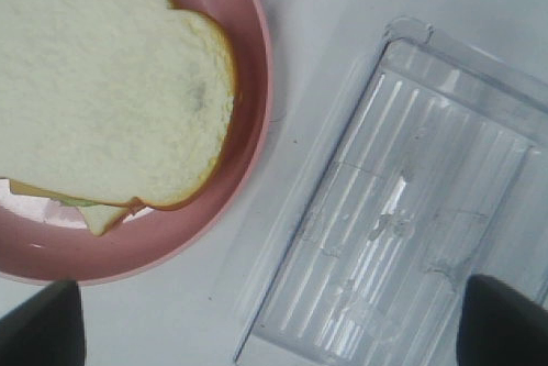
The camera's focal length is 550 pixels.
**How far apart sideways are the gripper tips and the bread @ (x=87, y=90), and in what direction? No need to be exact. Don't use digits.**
Eight centimetres to the left

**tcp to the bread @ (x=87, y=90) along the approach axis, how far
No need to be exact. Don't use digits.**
Fifteen centimetres

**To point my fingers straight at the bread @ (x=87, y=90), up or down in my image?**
Up

